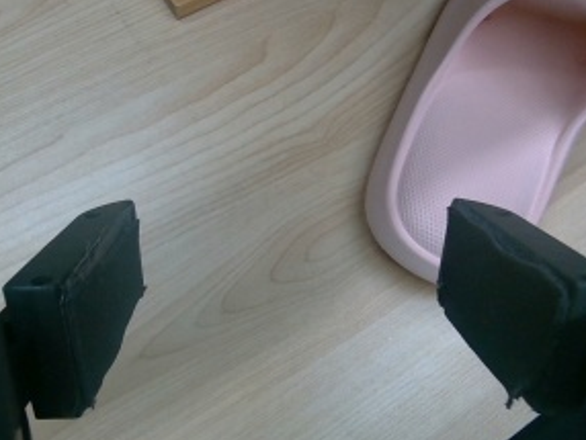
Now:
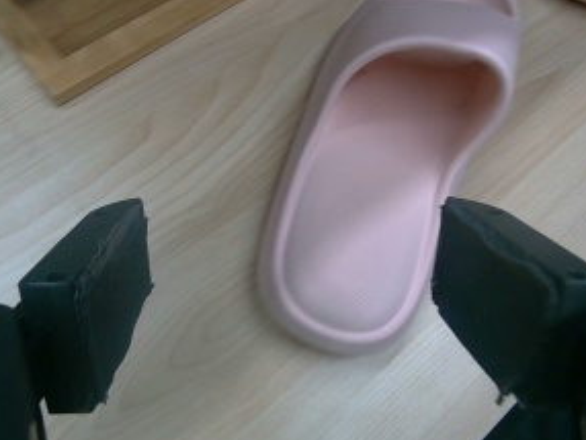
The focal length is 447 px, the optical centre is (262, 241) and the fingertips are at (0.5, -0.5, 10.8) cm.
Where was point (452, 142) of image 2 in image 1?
[577, 95]
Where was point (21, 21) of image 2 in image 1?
out of view
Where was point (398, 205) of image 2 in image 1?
[514, 152]
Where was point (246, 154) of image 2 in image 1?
[360, 87]
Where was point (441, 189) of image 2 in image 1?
[562, 140]
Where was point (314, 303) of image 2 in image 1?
[425, 232]
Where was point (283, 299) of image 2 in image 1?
[392, 228]
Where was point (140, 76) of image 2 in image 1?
out of view
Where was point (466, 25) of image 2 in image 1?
out of view
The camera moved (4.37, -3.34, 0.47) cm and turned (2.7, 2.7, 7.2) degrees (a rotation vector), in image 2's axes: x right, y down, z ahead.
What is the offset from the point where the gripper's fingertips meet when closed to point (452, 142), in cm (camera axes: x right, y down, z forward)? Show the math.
In image 1: (577, 95)
Lens distortion: small
Without the rotation = (577, 95) rotated by (-2.7, -2.7, -7.2) degrees = (524, 87)
Parallax in x = 524 - 452 = 72 px
Pixels from centre = 524 - 262 = 262 px
Depth = (focal length * move right - pixels from centre * move ahead) / parallax = (447 * 4.37 - 262 * 0.47) / 72 = (1953.39 - 123.14) / 72 = 1830.25 / 72 = 25.4 cm
Right of the camera = (x - centre x) * depth / focal length = (452 - 262) * 25.4 / 447 = 10.8 cm
Down from the camera = (y - centre y) * depth / focal length = (142 - 241) * 25.4 / 447 = -5.6 cm
From the fingertips = (right, down, depth) - fingertips = (10.8, -5.6, 25.4) - (0.5, -0.5, 10.8) = (10.3, -5.1, 14.6) cm
Between the fingers? no
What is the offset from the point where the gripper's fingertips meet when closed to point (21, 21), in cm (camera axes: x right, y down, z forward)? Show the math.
In image 1: out of view, so can't triangulate
Depth: about 27.8 cm
Right of the camera: about -15.2 cm
Down from the camera: about -13.9 cm
From the fingertips = (right, down, depth) - fingertips = (-15.2, -13.9, 27.8) - (0.5, -0.5, 10.8) = (-15.7, -13.4, 17.0) cm
Between the fingers? no
